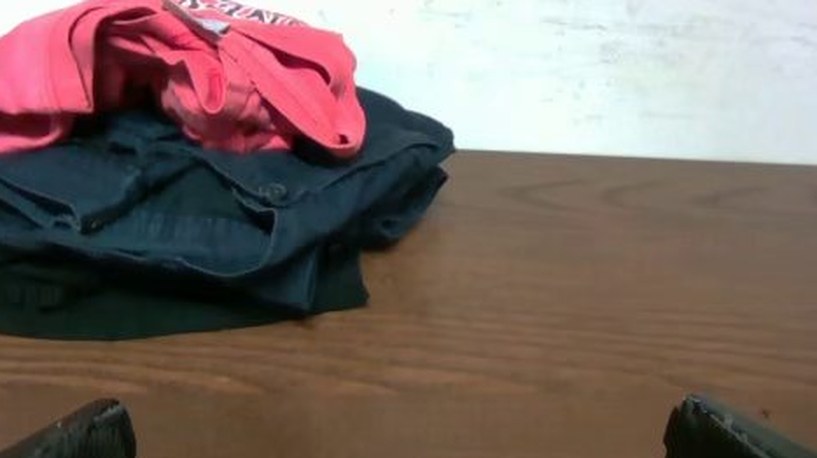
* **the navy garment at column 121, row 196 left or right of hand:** left
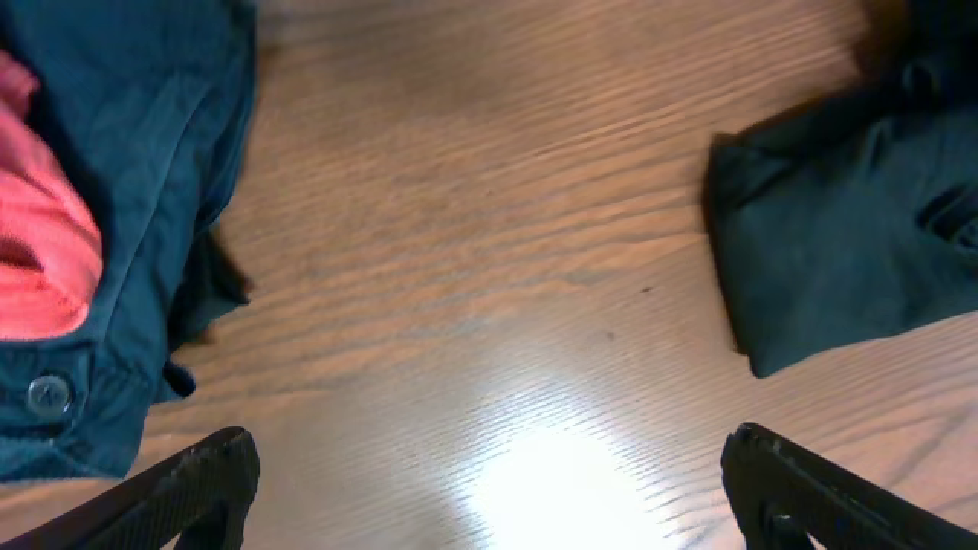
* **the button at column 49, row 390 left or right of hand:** left
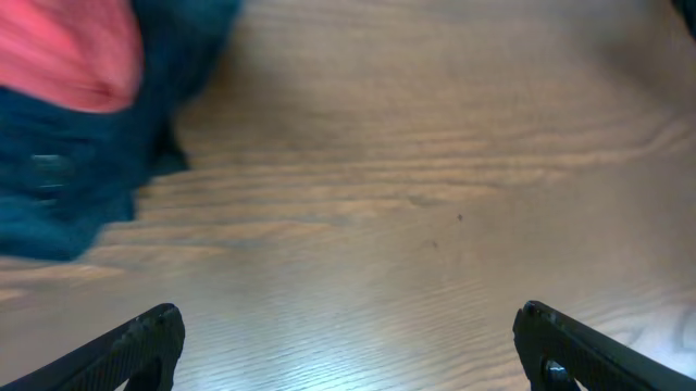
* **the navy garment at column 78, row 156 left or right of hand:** left
